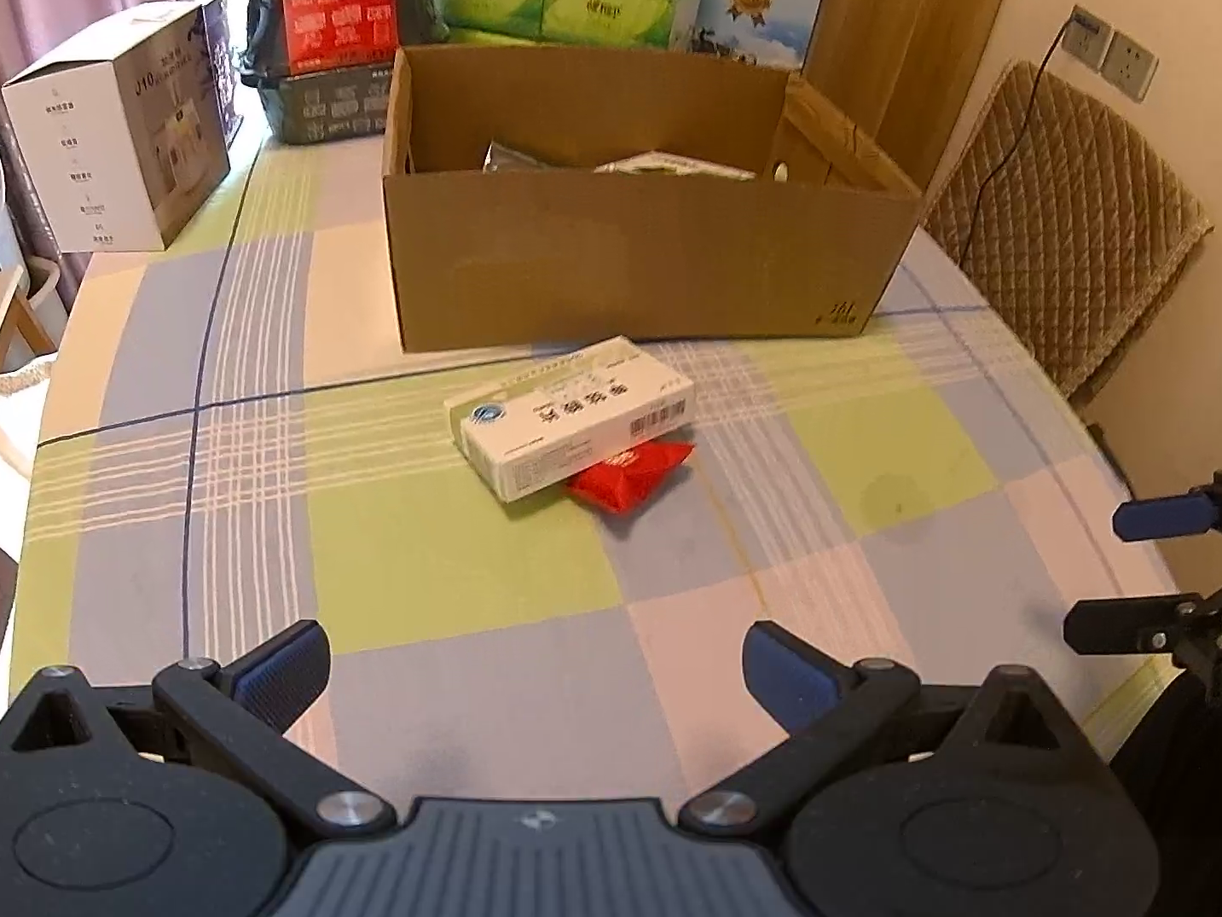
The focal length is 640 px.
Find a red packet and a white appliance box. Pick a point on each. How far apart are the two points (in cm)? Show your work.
Red packet: at (631, 473), depth ≈ 31.8 cm
White appliance box: at (120, 130), depth ≈ 34.4 cm
Difference across the image ≈ 43.5 cm
Depth difference = 34.4 − 31.8 = 2.6 cm
Distance = √(difference across the image² + depth difference²) = √(43.5² + 2.6²) = 43.6 cm
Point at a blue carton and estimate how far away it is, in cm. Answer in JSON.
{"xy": [763, 11], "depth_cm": 50.0}
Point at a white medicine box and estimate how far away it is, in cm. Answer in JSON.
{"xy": [574, 425], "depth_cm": 31.5}
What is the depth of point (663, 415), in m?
0.34
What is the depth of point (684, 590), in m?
0.31
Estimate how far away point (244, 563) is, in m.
0.30
